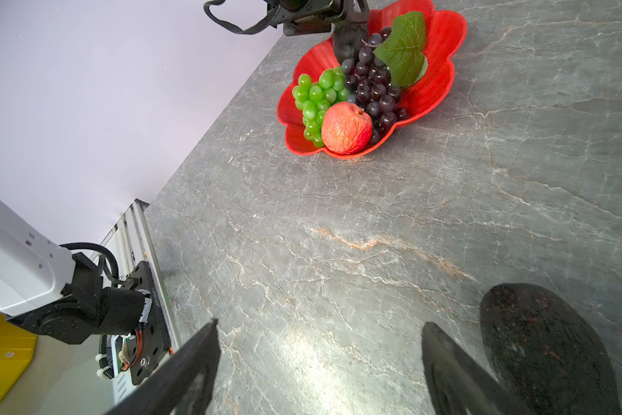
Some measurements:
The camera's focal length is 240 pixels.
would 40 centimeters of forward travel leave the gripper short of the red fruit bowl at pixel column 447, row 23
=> no
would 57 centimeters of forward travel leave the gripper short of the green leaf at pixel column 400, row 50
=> no
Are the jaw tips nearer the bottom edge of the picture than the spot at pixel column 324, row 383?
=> no
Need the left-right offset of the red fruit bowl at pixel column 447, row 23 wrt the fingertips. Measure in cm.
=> 15.5 centimeters right
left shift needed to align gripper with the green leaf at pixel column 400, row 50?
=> no
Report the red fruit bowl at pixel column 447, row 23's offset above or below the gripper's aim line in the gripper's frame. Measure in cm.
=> 13.8 centimeters up
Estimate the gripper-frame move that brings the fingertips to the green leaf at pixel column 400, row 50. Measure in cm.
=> 10.3 centimeters right, 11.3 centimeters up and 26.9 centimeters forward
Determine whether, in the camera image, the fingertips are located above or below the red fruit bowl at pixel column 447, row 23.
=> below
